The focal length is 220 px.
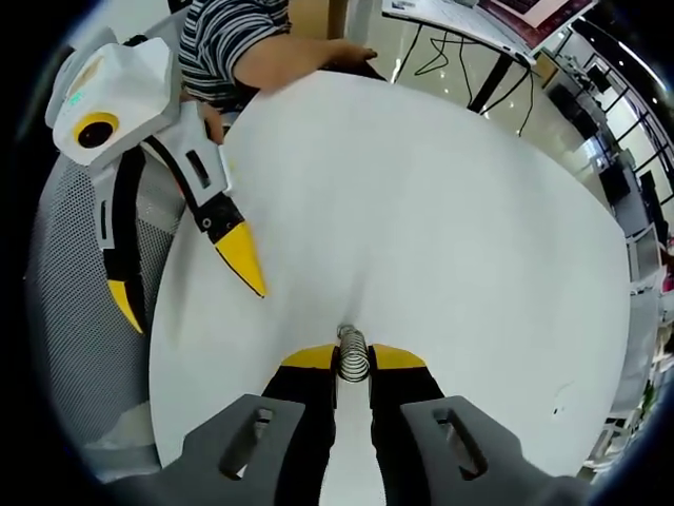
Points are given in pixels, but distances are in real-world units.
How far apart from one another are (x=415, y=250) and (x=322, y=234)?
0.090 metres

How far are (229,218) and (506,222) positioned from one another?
0.293 metres

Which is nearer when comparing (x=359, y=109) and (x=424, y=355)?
(x=424, y=355)

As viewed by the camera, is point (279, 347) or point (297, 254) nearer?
point (279, 347)

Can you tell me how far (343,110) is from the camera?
0.258m

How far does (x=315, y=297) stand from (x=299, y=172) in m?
0.131

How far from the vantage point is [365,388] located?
0.555ft

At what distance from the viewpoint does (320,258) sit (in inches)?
7.88

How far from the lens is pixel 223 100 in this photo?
41.4 centimetres

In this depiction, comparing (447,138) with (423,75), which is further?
(423,75)

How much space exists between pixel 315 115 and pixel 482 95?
1.654 feet

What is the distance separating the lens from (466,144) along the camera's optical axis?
0.851 ft

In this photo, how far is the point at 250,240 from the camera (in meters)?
0.116

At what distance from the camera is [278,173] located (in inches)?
8.78

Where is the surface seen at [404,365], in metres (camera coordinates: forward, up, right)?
(0.082, -0.048, 0.025)

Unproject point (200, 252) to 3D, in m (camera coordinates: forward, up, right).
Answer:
(0.193, -0.003, -0.148)

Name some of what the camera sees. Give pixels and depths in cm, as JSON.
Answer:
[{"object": "spring", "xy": [354, 352], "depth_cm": 11.0}]

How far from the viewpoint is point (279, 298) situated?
187 millimetres
